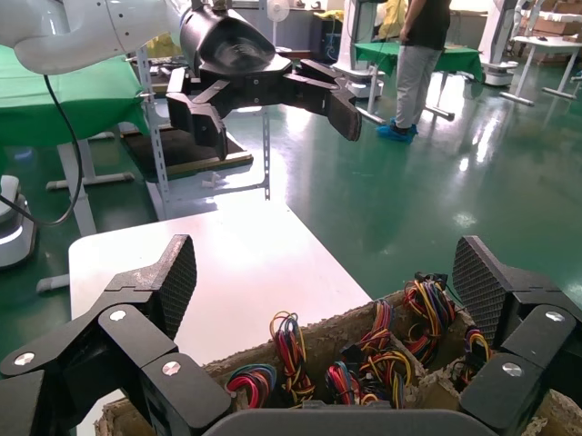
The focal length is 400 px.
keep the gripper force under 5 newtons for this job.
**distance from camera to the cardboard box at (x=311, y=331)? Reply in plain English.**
About 1.4 feet.

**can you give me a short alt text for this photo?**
robot grippers near bundled wires in a workshop

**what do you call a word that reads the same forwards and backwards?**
a palindrome

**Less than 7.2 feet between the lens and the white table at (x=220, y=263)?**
Yep

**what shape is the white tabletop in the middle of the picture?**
it's rectangular, with rounded corners.

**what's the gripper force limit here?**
5 newtons

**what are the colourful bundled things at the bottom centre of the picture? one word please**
wires

